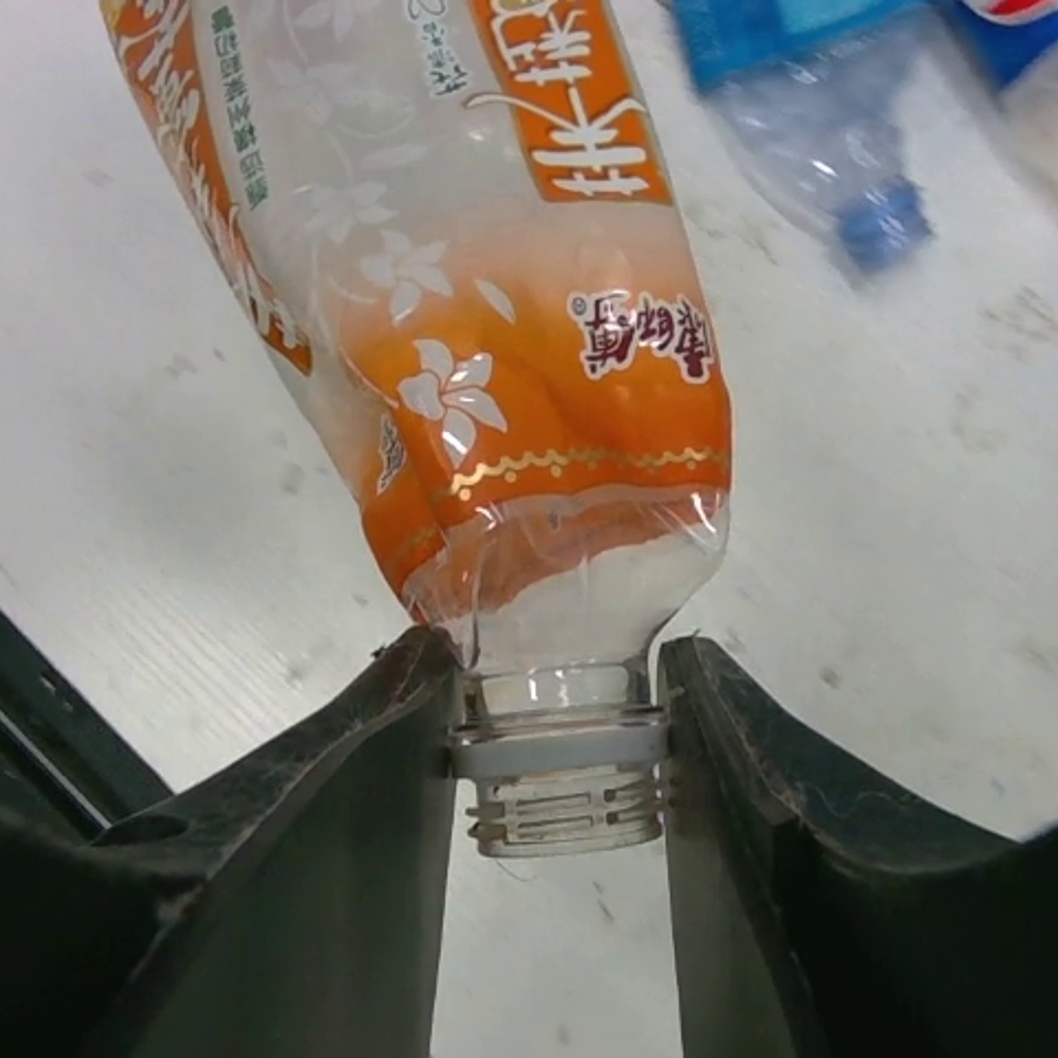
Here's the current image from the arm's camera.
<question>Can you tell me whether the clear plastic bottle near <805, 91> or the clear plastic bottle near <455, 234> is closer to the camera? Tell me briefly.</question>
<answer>The clear plastic bottle near <455, 234>, by the look of it.</answer>
